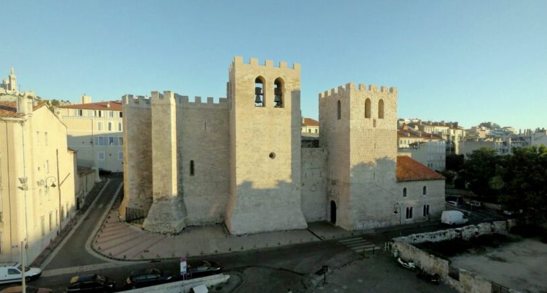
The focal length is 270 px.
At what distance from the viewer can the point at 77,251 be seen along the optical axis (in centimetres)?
2092

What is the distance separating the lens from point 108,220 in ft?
89.4

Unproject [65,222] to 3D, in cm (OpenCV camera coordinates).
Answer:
(-1871, 686, 2583)

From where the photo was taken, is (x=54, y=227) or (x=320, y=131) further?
(x=320, y=131)

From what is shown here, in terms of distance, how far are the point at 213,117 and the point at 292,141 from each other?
8059mm

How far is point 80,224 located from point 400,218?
3034 cm

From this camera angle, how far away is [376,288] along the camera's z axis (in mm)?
16015

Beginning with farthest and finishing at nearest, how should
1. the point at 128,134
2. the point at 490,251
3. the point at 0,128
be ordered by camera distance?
1. the point at 128,134
2. the point at 490,251
3. the point at 0,128

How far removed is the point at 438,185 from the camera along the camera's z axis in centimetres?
2815

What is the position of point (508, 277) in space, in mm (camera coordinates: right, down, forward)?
(14537, 8065, 16574)

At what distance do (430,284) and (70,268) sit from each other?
22.6 m

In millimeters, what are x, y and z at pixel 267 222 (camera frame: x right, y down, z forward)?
(-473, 6706, 24477)

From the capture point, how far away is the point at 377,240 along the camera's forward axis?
2287 centimetres

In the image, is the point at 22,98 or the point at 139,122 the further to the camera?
the point at 139,122

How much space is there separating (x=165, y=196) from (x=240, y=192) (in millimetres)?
6653

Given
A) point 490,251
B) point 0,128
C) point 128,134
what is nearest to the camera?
point 0,128

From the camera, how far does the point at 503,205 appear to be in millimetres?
25777

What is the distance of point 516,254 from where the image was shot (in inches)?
786

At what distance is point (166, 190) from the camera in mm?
24618

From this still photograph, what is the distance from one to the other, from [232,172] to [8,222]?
14.8 meters

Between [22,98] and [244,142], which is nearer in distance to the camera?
[22,98]

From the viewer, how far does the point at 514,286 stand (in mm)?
15574

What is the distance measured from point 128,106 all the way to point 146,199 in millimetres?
8836
